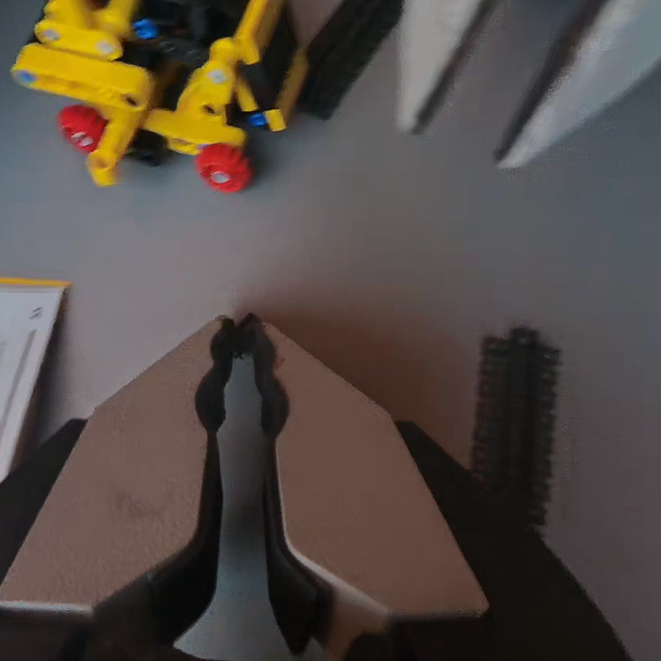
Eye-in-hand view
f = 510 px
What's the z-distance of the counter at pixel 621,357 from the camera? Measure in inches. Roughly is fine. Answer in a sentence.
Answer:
The depth of the counter at pixel 621,357 is 7 inches.
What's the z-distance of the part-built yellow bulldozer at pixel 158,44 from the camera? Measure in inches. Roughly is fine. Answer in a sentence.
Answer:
The depth of the part-built yellow bulldozer at pixel 158,44 is 5 inches.
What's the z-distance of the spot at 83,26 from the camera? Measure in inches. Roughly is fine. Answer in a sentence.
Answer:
The depth of the spot at 83,26 is 5 inches.
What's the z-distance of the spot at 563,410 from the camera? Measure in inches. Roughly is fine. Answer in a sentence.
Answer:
The depth of the spot at 563,410 is 6 inches.
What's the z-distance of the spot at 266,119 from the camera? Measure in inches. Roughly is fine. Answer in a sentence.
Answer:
The depth of the spot at 266,119 is 6 inches.
